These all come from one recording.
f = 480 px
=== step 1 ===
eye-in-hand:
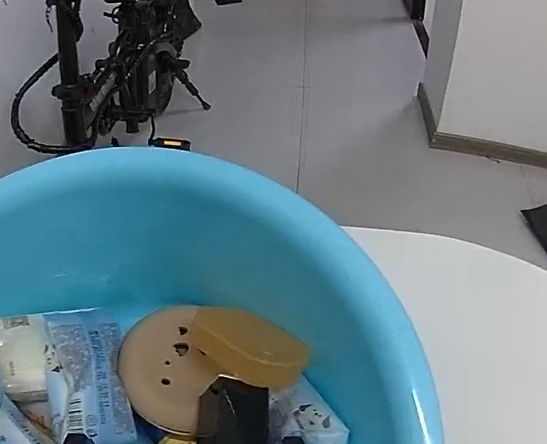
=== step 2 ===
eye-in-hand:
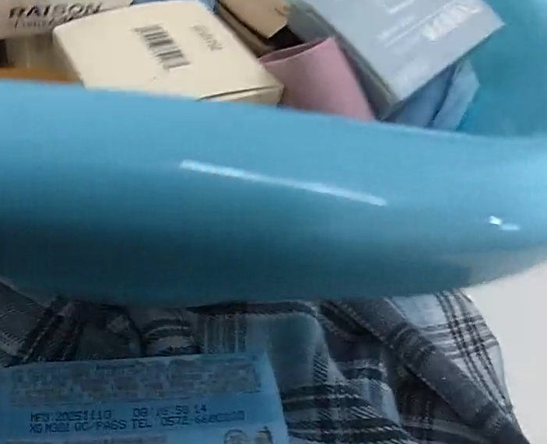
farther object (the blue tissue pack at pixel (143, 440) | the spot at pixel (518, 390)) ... spot at pixel (518, 390)
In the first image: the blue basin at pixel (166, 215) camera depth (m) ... 0.24
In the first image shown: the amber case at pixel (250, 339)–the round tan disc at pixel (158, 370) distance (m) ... 0.06
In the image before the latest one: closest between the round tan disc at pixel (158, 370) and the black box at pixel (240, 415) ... black box
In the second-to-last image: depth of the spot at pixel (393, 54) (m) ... 2.01
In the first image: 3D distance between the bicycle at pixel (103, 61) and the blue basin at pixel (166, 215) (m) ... 1.04
